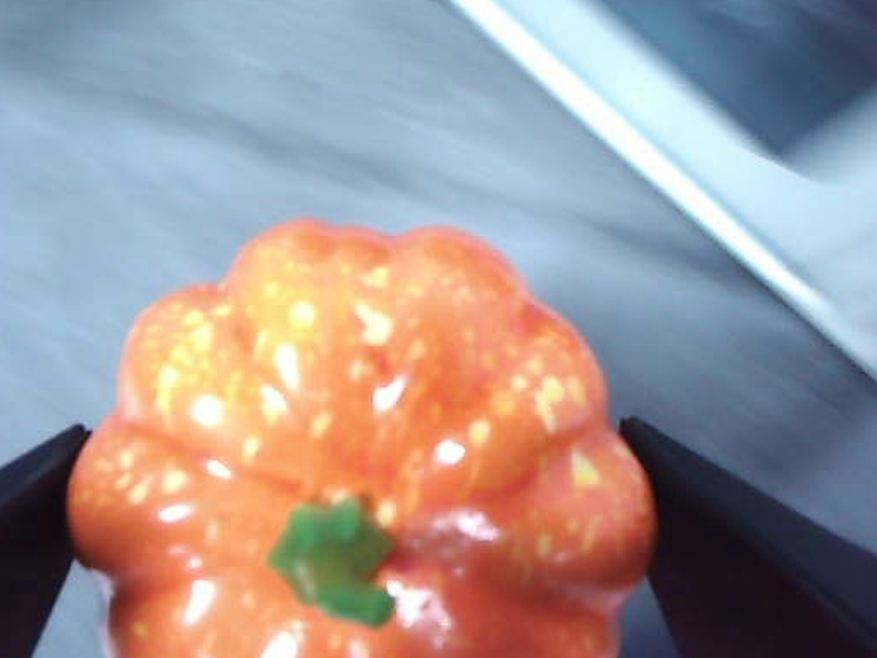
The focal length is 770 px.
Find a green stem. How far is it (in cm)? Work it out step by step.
Location: (335, 557)
Endpoints: (271, 565), (383, 561)
Size in the image = √((383 - 271)² + (565 - 561)²) = 112 px
True size ≈ 1.3 cm
Depth = focal length · true size / size in the image = 770 · 1.3 / 112 = 8.9 cm
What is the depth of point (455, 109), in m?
0.311
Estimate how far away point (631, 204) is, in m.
0.299
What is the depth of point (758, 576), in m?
0.085
